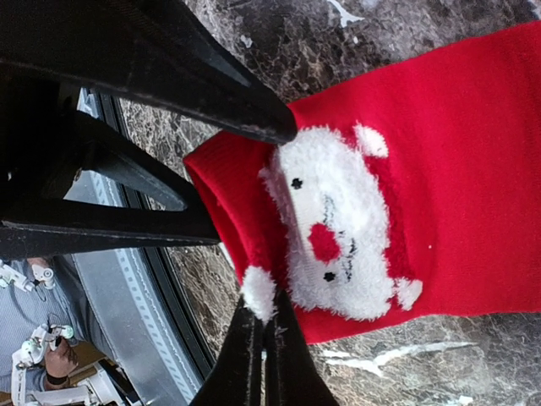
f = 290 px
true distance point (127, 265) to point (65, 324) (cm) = 77.9
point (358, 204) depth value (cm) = 7.8
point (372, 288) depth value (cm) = 8.0
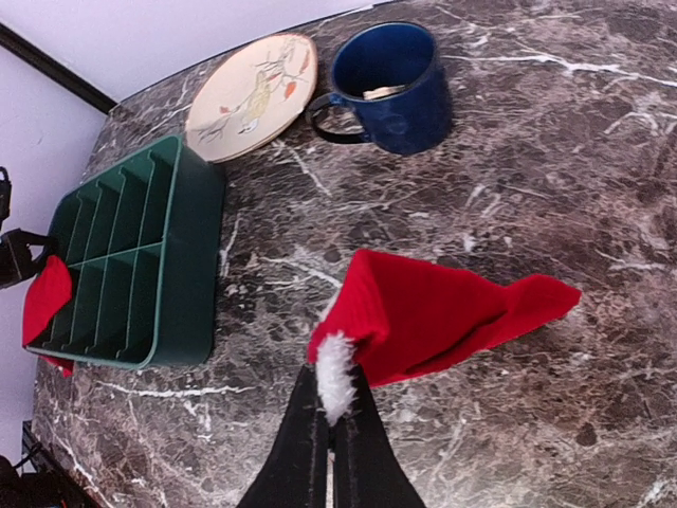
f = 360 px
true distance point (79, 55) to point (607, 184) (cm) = 85.9
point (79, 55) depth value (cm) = 53.7
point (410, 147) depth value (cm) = 29.4
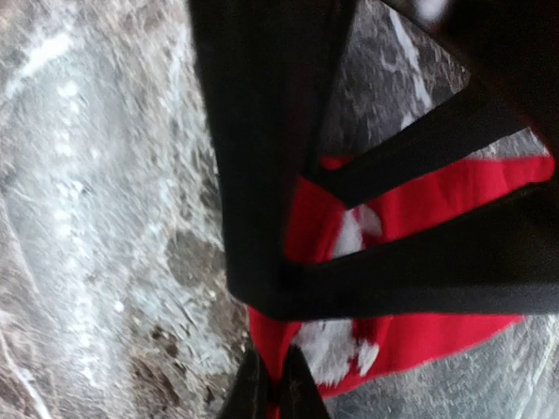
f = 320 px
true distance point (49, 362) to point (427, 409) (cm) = 16.4
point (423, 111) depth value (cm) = 9.7
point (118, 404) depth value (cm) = 8.2
